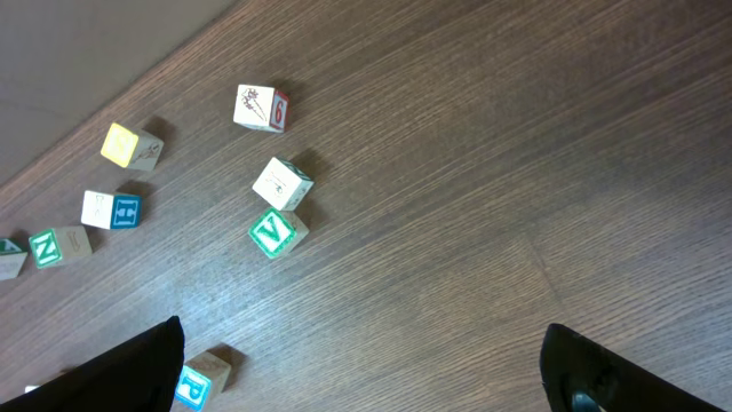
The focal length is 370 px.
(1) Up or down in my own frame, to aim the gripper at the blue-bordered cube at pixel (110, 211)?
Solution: Down.
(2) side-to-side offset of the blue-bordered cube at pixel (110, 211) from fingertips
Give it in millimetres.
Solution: Left: 213 mm.
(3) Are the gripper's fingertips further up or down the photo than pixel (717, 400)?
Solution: Up.
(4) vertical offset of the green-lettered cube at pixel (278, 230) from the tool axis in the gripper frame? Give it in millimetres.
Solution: Down: 62 mm.
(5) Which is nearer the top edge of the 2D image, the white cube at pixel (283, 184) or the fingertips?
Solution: The white cube at pixel (283, 184).
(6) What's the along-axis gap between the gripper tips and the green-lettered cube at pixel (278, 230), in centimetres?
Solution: 17.4 cm.
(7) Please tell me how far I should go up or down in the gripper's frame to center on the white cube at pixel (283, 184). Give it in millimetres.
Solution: Down: 31 mm.
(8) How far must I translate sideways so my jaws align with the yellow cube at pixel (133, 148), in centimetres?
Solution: Left: 19.1 cm.
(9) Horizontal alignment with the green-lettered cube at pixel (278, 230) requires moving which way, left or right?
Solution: Left.
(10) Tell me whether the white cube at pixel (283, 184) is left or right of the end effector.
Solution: Left.
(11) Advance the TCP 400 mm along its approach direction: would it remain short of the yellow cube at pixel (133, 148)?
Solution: No.
